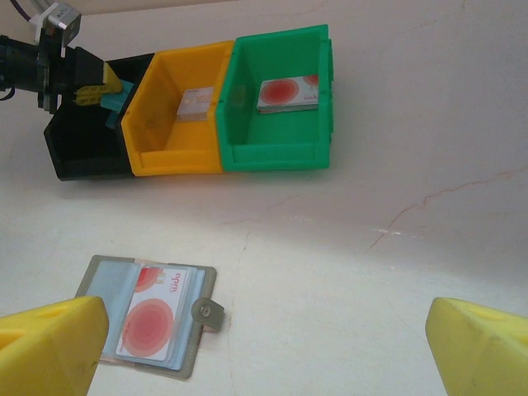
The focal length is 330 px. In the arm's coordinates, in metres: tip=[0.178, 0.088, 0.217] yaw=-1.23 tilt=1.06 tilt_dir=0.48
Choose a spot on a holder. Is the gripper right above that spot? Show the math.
Holder: pixel (106, 284)
Where the gripper would land: (324, 376)
Offset right in the picture ~ -0.231 m
Offset up in the picture ~ 0.091 m
Picture right, in the arm's axes = (cos(yaw), sin(yaw)) = (cos(-1.23), sin(-1.23)) = (0.334, -0.942)
Picture up, in the arm's axes = (-sin(yaw), cos(yaw)) = (0.942, 0.334)
Move = offset right * picture right + offset up * picture up = -0.231 * (0.334, -0.942) + 0.091 * (0.942, 0.334) = (0.009, 0.248) m
Goal = tip + move = (0.178, 0.088) + (0.009, 0.248) = (0.187, 0.336) m
Length of the move = sqrt(0.009**2 + 0.248**2) = 0.248 m
Lined up (within 0.02 m)? 0.248 >= 0.02, so no
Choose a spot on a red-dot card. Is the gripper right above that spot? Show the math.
Red-dot card: pixel (287, 93)
Where the gripper would land: (324, 376)
Offset right in the picture ~ -0.018 m
Offset up in the picture ~ 0.336 m
Picture right, in the arm's axes = (cos(yaw), sin(yaw)) = (cos(-1.23), sin(-1.23)) = (0.334, -0.942)
Picture up, in the arm's axes = (-sin(yaw), cos(yaw)) = (0.942, 0.334)
Move = offset right * picture right + offset up * picture up = -0.018 * (0.334, -0.942) + 0.336 * (0.942, 0.334) = (0.310, 0.129) m
Goal = tip + move = (0.178, 0.088) + (0.310, 0.129) = (0.488, 0.217) m
Length of the move = sqrt(0.310**2 + 0.129**2) = 0.336 m
Lined up (within 0.02 m)? 0.336 >= 0.02, so no
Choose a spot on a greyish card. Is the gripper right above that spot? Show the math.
Greyish card: pixel (196, 105)
Where the gripper would land: (324, 376)
Offset right in the picture ~ -0.151 m
Offset up in the picture ~ 0.347 m
Picture right, in the arm's axes = (cos(yaw), sin(yaw)) = (cos(-1.23), sin(-1.23)) = (0.334, -0.942)
Picture up, in the arm's axes = (-sin(yaw), cos(yaw)) = (0.942, 0.334)
Move = offset right * picture right + offset up * picture up = -0.151 * (0.334, -0.942) + 0.347 * (0.942, 0.334) = (0.276, 0.258) m
Goal = tip + move = (0.178, 0.088) + (0.276, 0.258) = (0.454, 0.346) m
Length of the move = sqrt(0.276**2 + 0.258**2) = 0.378 m
Lined up (within 0.02 m)? 0.378 >= 0.02, so no
